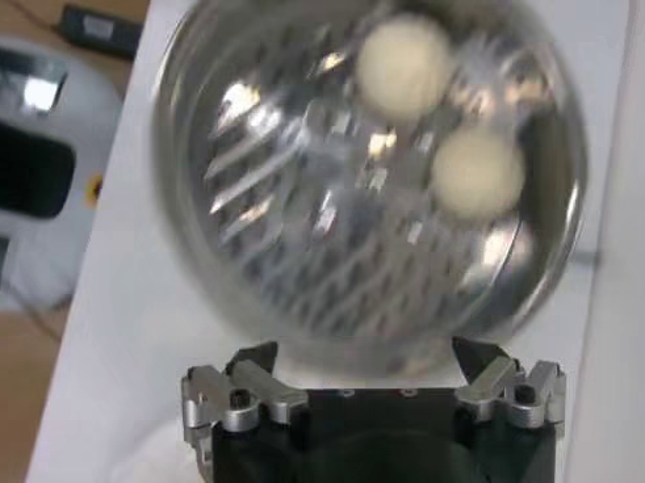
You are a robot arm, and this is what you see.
Input: From where this photo was taken, how far away is point (243, 290)? In inches, please.
Output: 13.0 inches
Input: depth from camera for point (285, 71)
In inches, please.
Output: 13.8 inches
Input: Depth of point (614, 50) from the viewer? In inches, please.
Output: 21.9 inches
Input: Point (11, 352) or point (206, 361): which one is nearer the camera?
Output: Point (206, 361)
Input: distance camera point (590, 297)
In inches, please.
Output: 20.7 inches
Input: Estimate how far point (614, 50) lies from point (590, 297) in the physical scene. In inches, please.
Output: 13.1 inches
